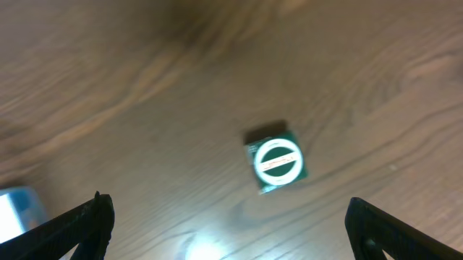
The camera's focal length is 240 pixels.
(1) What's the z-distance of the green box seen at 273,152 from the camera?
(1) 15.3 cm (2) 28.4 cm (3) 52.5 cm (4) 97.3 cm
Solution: (2)
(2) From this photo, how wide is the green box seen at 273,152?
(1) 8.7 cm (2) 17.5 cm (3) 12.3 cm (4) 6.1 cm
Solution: (4)
